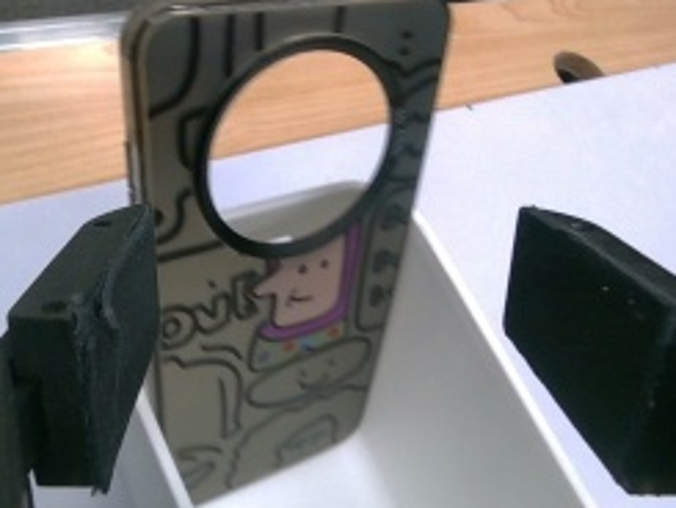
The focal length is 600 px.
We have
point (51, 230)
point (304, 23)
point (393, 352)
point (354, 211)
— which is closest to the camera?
point (304, 23)

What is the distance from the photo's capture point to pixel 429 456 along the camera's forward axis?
0.661ft

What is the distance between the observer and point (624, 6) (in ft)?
1.790

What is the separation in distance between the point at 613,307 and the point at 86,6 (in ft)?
4.386

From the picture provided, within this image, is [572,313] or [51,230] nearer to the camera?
[572,313]

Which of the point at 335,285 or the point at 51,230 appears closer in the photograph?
the point at 335,285

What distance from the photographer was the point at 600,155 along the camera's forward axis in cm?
39.6

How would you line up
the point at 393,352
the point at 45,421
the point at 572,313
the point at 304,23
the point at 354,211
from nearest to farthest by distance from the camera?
the point at 45,421 < the point at 572,313 < the point at 304,23 < the point at 354,211 < the point at 393,352

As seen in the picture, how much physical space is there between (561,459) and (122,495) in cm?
14.3

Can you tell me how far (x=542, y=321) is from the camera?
100 mm

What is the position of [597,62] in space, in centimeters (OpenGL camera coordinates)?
(20.1, 15.1, -48.8)

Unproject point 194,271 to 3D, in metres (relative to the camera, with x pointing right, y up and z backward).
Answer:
(-0.035, -0.004, -0.141)

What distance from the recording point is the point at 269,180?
29.2cm

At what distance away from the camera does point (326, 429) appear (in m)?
0.217

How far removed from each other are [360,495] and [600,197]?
0.800 feet

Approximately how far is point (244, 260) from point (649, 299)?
0.303 feet

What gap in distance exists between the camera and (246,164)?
11.52 inches

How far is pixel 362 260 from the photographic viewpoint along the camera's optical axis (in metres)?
0.171

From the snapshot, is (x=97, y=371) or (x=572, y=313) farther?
(x=572, y=313)

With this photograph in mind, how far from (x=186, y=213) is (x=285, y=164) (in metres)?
0.174

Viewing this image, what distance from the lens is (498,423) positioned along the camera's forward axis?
0.173 m

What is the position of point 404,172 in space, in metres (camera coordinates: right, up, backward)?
(0.017, 0.022, -0.160)

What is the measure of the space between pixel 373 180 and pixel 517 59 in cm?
34.0
